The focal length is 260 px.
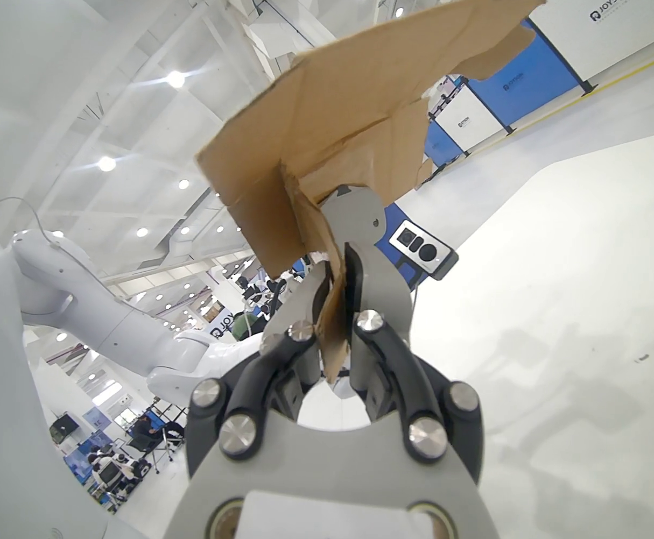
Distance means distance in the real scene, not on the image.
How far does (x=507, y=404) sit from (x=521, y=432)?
0.116ft

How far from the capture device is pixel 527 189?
1.985 ft

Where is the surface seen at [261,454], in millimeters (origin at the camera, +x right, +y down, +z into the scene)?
(-14, 41, 58)

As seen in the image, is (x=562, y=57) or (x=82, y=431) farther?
(x=82, y=431)

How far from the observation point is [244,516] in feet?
0.156

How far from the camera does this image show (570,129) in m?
2.246

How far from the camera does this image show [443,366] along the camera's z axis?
0.390 m

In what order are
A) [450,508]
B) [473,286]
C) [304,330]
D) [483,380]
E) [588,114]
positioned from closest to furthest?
[450,508] < [304,330] < [483,380] < [473,286] < [588,114]

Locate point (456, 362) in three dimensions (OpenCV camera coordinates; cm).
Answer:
(19.3, 13.5, 37.7)

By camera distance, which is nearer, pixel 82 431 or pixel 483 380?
pixel 483 380

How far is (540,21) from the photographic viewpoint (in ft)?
7.761

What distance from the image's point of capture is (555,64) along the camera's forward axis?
8.643 feet

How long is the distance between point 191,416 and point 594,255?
47.3 cm

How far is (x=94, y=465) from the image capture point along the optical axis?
371.0 cm

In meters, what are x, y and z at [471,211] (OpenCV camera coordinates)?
(1.543, -0.627, 2.661)

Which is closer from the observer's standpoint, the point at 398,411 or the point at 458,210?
the point at 398,411

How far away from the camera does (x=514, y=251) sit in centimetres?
46.8

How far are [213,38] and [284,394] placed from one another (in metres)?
4.333

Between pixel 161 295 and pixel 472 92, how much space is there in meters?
6.805

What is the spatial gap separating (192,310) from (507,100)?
21.736 ft

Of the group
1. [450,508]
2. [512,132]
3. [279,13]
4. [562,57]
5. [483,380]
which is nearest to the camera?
[450,508]

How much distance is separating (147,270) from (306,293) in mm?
6307

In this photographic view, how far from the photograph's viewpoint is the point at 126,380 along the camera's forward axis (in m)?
4.964
